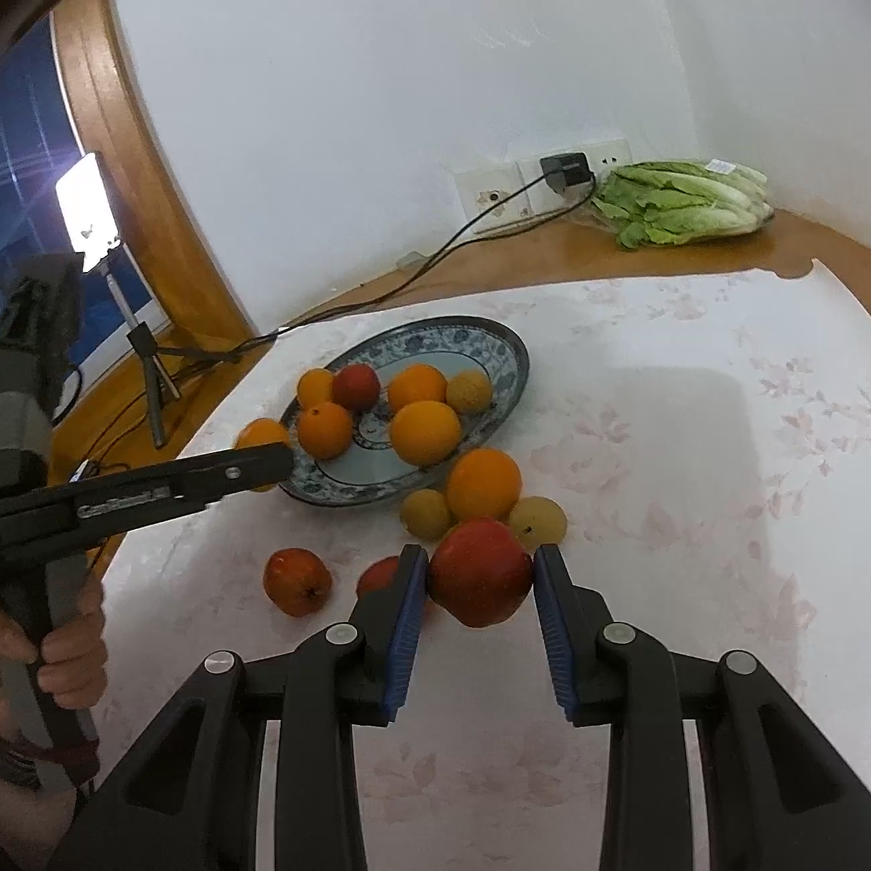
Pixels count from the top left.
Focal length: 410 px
Keeping the round blue-patterned ceramic plate @ (368, 473) where it is, which way must the charger be moved to reach it, right or left?
Left.
Is the red apple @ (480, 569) narrow enough to fit between gripper fingers opened all the way to 1.4 cm? Write 1 for yes and 0 for no.
0
quick depth q: does the charger need to go farther from the cam or closer to the cam to get to the round blue-patterned ceramic plate @ (368, 473)?
Closer.
Toward the red apple @ (480, 569), how far does the charger @ (566, 171) need to go in each camera direction: left/right, up/down, forward/back? In cm, please.
10.2 cm left / 37.0 cm down / 29.9 cm back.
